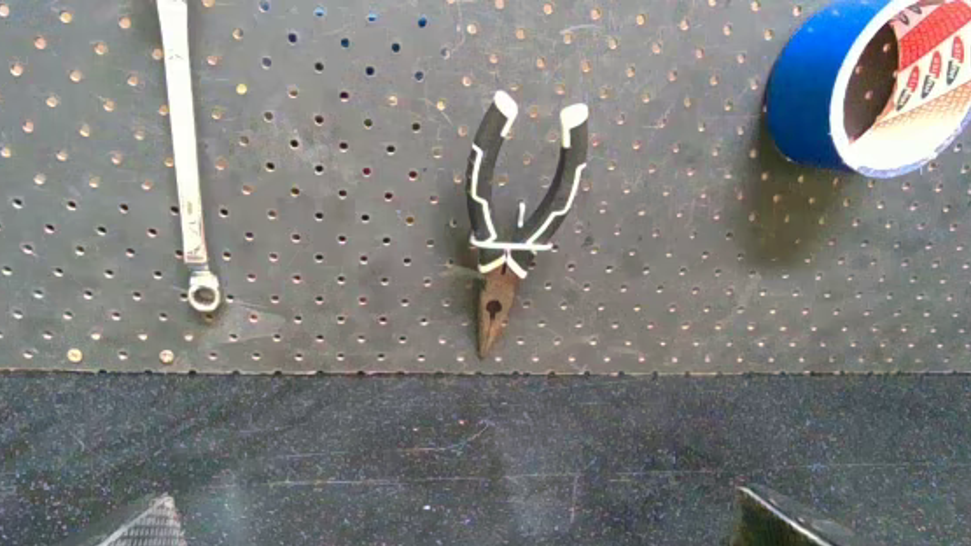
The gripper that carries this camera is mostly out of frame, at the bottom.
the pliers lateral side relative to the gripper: right
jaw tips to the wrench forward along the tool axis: 22.3 cm
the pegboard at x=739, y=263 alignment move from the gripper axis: right 17.9 cm / down 6.2 cm
